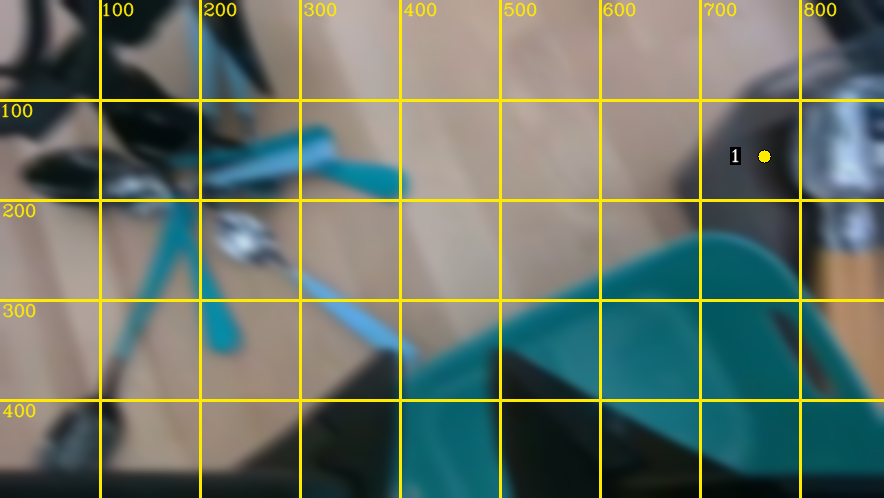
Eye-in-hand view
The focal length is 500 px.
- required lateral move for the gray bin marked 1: right
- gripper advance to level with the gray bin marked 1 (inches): 8.9
